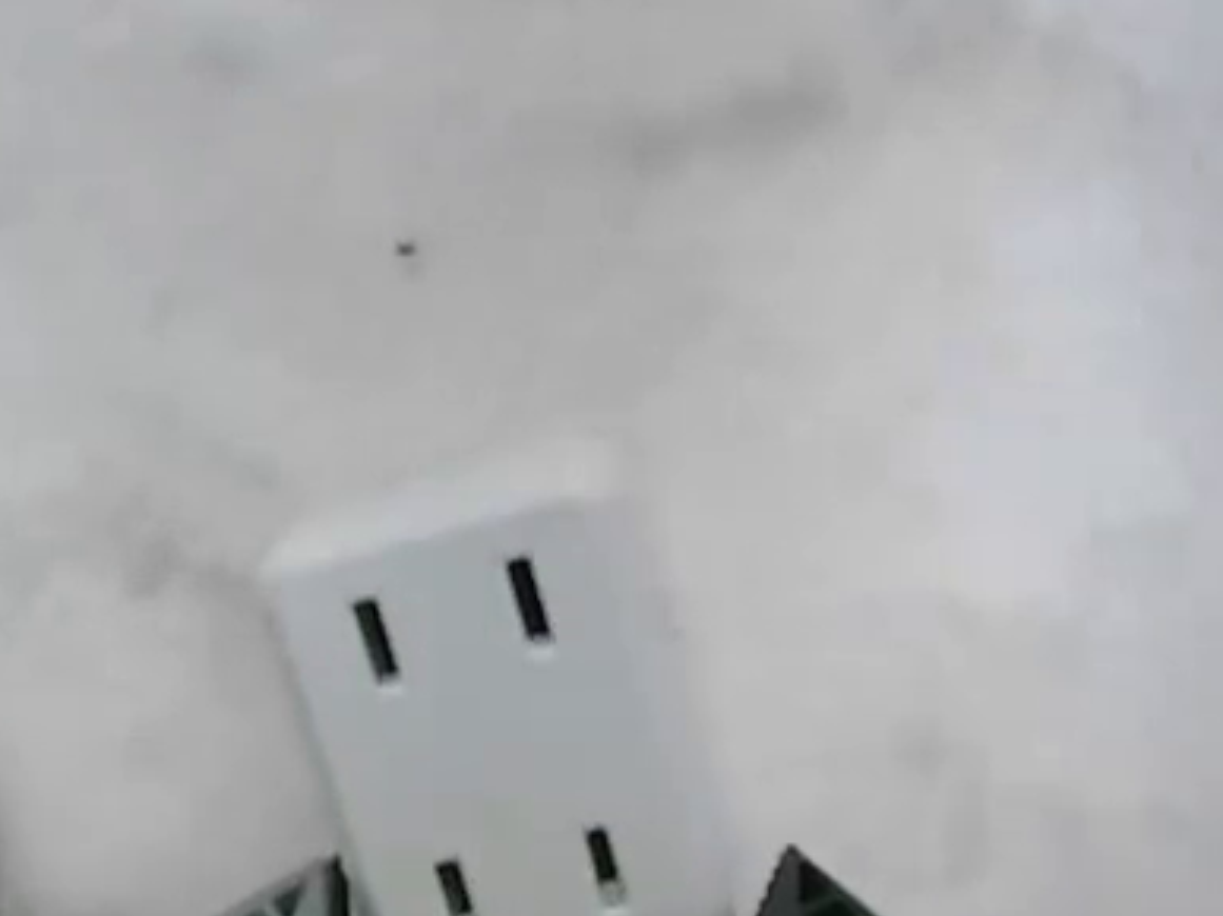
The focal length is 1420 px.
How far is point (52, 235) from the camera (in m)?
0.128
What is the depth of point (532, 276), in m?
0.123
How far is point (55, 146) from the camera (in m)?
0.127
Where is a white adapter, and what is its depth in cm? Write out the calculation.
Location: (472, 623)
Endpoints: (349, 848), (694, 746)
Span in the image = √((694 − 349)² + (848 − 746)²) = 360 px
Real span ≈ 3.1 cm
Distance from the camera = focal length × real span ÷ span in the image = 1420 × 3.1 ÷ 360 = 12.2 cm
